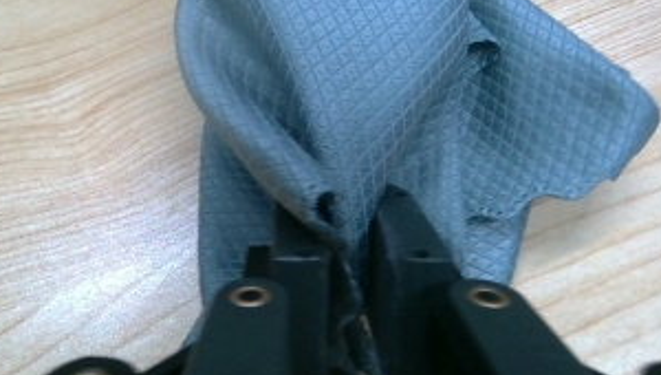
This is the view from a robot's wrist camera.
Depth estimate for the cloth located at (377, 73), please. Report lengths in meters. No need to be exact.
approximately 0.09 meters
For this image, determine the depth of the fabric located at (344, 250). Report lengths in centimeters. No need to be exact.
approximately 9 centimeters
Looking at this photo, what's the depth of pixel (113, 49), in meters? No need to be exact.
approximately 0.14 meters
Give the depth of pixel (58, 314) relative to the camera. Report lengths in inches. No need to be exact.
approximately 4 inches
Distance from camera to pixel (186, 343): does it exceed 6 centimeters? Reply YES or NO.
YES
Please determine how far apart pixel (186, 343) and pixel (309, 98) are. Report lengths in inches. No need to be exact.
approximately 2 inches
